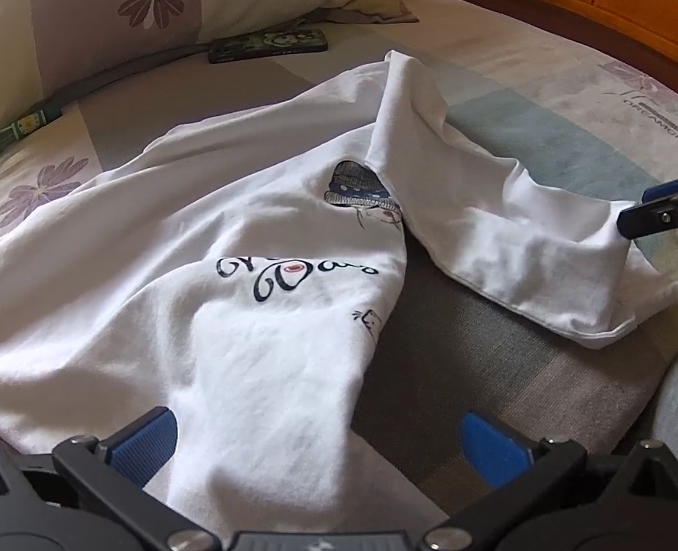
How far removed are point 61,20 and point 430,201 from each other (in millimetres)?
540

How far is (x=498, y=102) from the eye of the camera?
419 mm

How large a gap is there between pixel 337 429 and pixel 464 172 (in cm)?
23.7

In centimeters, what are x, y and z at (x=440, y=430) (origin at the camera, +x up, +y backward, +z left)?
(-7.6, -20.3, -5.1)

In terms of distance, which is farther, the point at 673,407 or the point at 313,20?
the point at 313,20

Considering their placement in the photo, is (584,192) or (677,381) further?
(584,192)

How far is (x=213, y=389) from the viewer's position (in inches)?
6.68

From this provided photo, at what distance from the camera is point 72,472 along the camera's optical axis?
7.0 centimetres

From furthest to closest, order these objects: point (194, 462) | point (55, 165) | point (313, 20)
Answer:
point (313, 20) > point (55, 165) > point (194, 462)

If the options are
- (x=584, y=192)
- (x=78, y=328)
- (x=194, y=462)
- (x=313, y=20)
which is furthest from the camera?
(x=313, y=20)

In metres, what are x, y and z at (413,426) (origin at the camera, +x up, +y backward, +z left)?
(-0.074, -0.205, -0.037)

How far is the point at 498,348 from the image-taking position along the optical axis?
0.764 feet

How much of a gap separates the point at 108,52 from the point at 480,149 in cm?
50.2

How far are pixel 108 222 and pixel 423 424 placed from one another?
252mm

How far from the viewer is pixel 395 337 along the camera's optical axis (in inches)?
9.39

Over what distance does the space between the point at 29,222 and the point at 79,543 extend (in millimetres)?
311

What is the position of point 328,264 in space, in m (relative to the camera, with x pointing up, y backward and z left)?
(0.005, -0.209, 0.005)

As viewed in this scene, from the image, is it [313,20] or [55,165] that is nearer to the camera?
[55,165]

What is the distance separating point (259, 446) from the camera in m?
0.138

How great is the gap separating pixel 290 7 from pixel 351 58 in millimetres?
161

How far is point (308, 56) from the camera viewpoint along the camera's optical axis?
524 millimetres

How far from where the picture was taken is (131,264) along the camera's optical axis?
0.898 ft

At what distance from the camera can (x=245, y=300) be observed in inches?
7.71
